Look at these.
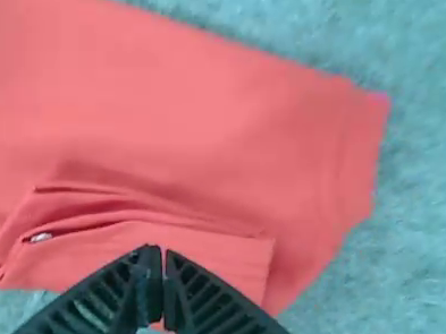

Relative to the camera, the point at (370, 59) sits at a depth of 0.241 meters.
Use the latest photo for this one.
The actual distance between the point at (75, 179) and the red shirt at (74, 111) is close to 0.031 meters.
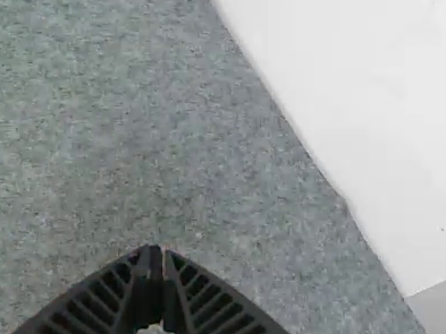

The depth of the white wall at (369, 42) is 0.435 meters.
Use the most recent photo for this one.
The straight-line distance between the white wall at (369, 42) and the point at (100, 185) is 0.250 meters.
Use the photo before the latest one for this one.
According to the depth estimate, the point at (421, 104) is 0.250 meters from the camera.
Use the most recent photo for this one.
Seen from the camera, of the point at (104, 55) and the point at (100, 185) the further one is the point at (104, 55).
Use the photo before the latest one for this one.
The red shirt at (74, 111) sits 0.227 meters from the camera.
